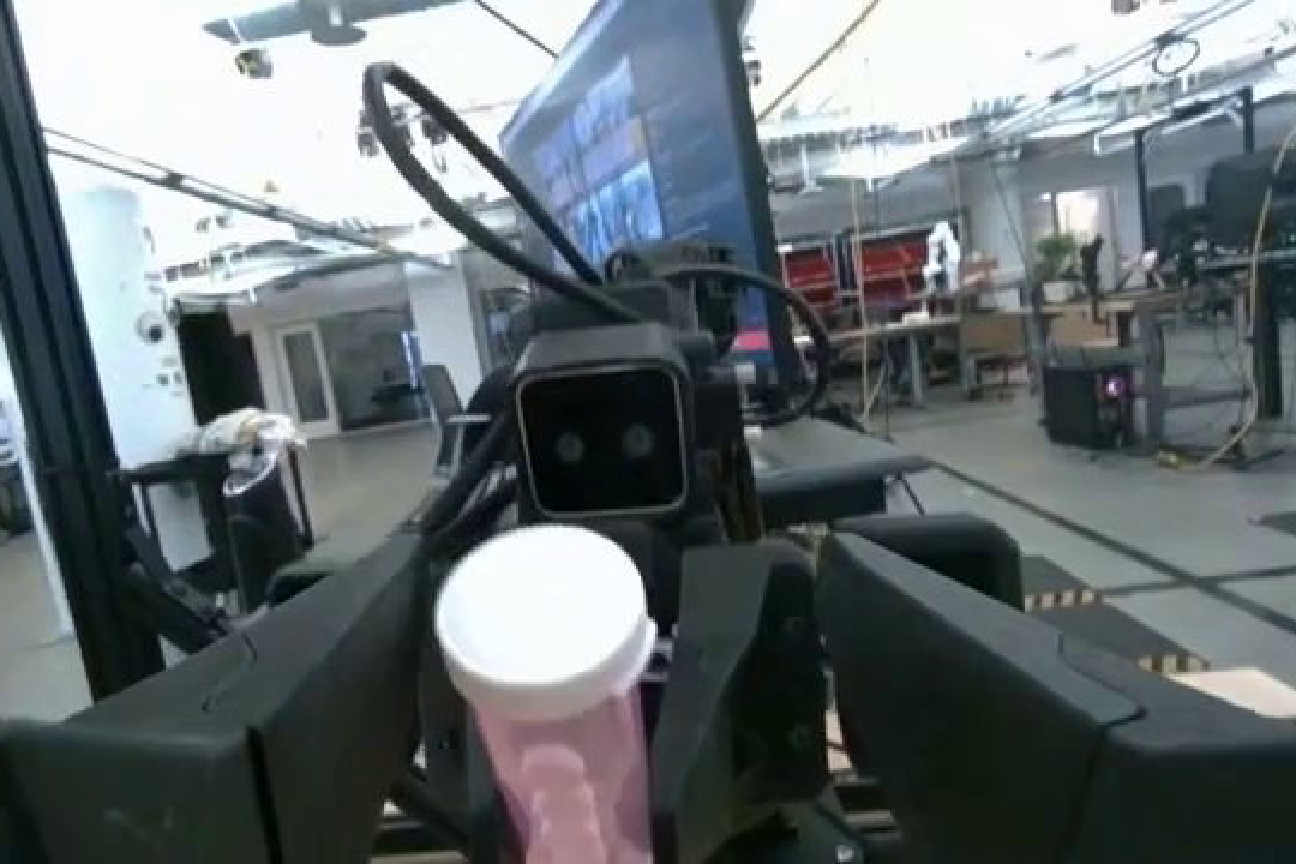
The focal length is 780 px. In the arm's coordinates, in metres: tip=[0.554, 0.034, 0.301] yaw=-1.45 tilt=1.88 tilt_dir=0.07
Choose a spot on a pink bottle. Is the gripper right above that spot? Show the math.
Pink bottle: pixel (548, 632)
Where the gripper would land: (665, 795)
Error right in the image ≈ -0.011 m
Error up in the image ≈ -0.019 m, after correcting for the viewing angle (in raw pixels, the point is above the landing spot)
Image right, in the arm's axes = (cos(yaw), sin(yaw)) = (cos(-1.45), sin(-1.45)) = (0.121, -0.993)
Image up, in the arm's axes = (-sin(yaw), cos(yaw)) = (0.993, 0.121)
Move = error right × image right + error up × image up = -0.011 × (0.121, -0.993) + (-0.019) × (0.993, 0.121) = (-0.020, 0.009) m
New position = tip + move = (0.554, 0.034) + (-0.020, 0.009) = (0.534, 0.043) m
Length of the move = √((-0.020)² + 0.009²) = 0.022 m
Lined up (within 0.02 m)? 0.022 ≥ 0.02, so no
